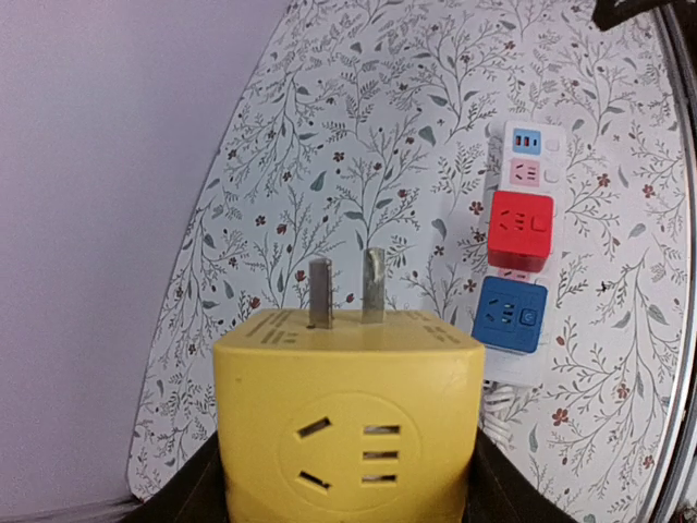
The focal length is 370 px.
Operator: I want to know how far the spot at pixel (289, 410) is from the camera. I need it in millimetres. Digits only.
Robot: 71
Operator: I want to know how far the spot at pixel (154, 487) is from the camera. I need it in millimetres. Digits only.
Robot: 462
Operator: I want to know how far the spot at pixel (379, 467) is from the camera. I need it in millimetres. Digits only.
Robot: 71
Operator: I want to know how far the spot at pixel (260, 500) is from the camera. I need it in millimetres. Digits only.
Robot: 71
Operator: I want to know how far the spot at pixel (388, 371) is from the camera. I need it in millimetres. Digits only.
Robot: 70
Operator: I want to know how far the spot at pixel (38, 307) is from the camera. I need it in millimetres. Digits only.
Robot: 347
Operator: What's the camera's distance to the spot at pixel (224, 427)? I need it in millimetres. Digits only.
Robot: 72
